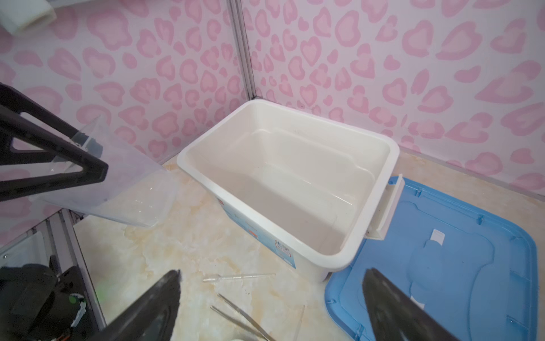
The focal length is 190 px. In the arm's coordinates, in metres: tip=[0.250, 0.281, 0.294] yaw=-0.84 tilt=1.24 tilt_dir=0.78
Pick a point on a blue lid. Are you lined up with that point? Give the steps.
Blue lid: pixel (472, 278)
Where the gripper would land if lowered straight down: (294, 340)
Gap right in the picture ≈ 0.300 m
Gap up in the picture ≈ 0.068 m
Picture right, in the arm's axes = (cos(yaw), sin(yaw)) = (cos(-0.84), sin(-0.84)) = (0.667, -0.745)
Picture up, in the arm's axes = (-sin(yaw), cos(yaw)) = (0.745, 0.667)
Move = gap right × picture right + gap up × picture up = 0.300 × (0.667, -0.745) + 0.068 × (0.745, 0.667) = (0.251, -0.178) m
Goal = tip + move = (0.250, 0.281) + (0.251, -0.178) = (0.501, 0.103) m
Distance to move = √(0.251² + (-0.178)²) = 0.308 m
Lined up (within 0.02 m)? 0.308 ≥ 0.02, so no
